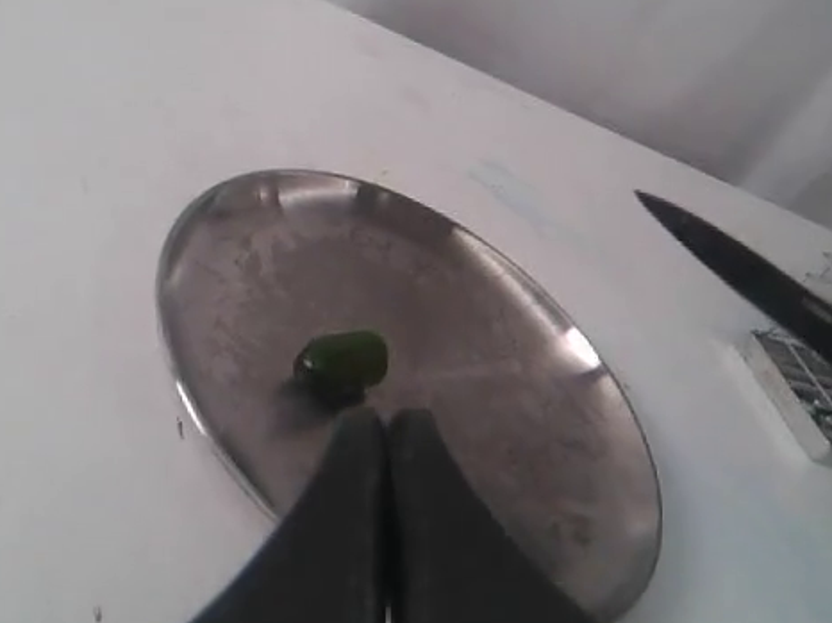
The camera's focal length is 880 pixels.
Operator: How far off are the gripper fingertips from the vegetable?
Robot: 23.6 cm.
